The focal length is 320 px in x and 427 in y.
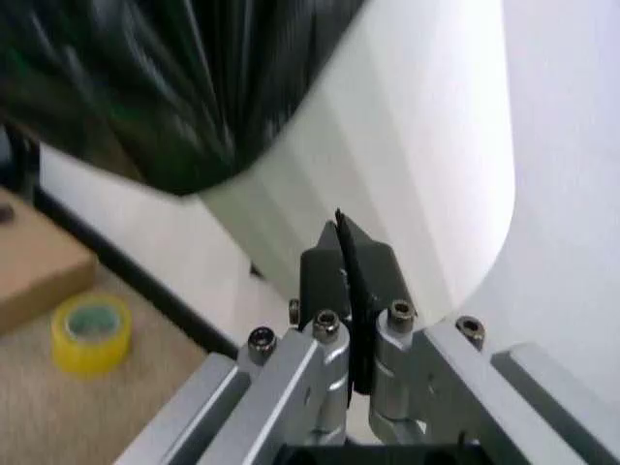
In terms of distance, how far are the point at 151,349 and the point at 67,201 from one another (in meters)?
0.38

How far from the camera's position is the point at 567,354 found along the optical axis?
42.1 cm

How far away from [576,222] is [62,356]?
2.572 ft

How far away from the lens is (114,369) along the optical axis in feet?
1.84

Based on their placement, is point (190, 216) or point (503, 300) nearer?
point (503, 300)

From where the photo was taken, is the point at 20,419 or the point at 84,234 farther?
the point at 84,234

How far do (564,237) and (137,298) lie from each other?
76.8cm

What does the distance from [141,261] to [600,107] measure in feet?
2.61

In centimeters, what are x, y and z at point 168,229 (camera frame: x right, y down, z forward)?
(-28.5, -1.0, 64.9)

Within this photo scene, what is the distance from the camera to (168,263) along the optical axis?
66.5 centimetres

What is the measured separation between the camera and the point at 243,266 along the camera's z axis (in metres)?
0.59

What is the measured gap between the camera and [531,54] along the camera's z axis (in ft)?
1.26

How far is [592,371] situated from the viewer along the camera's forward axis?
0.41m

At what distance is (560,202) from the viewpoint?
398mm

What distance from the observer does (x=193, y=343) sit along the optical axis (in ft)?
2.17

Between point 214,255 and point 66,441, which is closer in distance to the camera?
point 66,441

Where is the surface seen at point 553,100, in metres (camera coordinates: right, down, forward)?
(0.307, -0.126, 0.384)

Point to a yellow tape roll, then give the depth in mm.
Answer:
(92, 329), 573 mm
